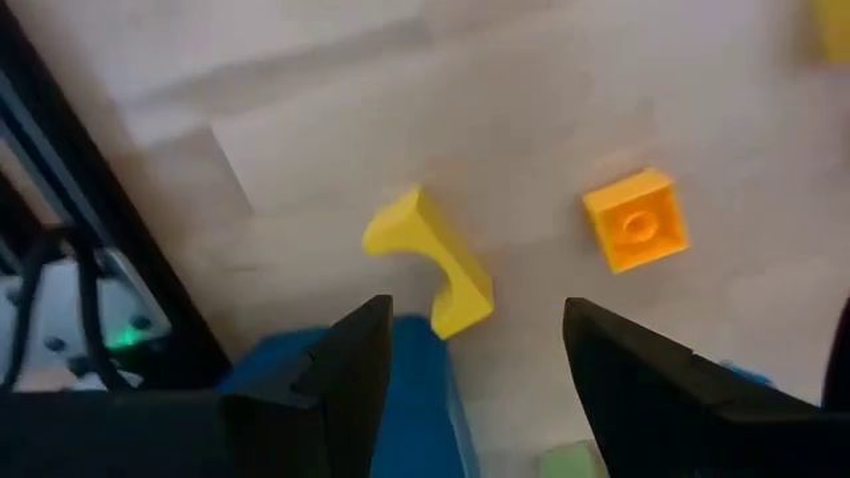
Input: To help someone find the yellow block at (408, 227), should I tell them to look left of the small orange block at (632, 207) in the image?
Output: Yes
Input: To carry something from the small orange block at (632, 207) over to the yellow block at (408, 227), which direction in the camera image does the arm travel, left or right?
Output: Left
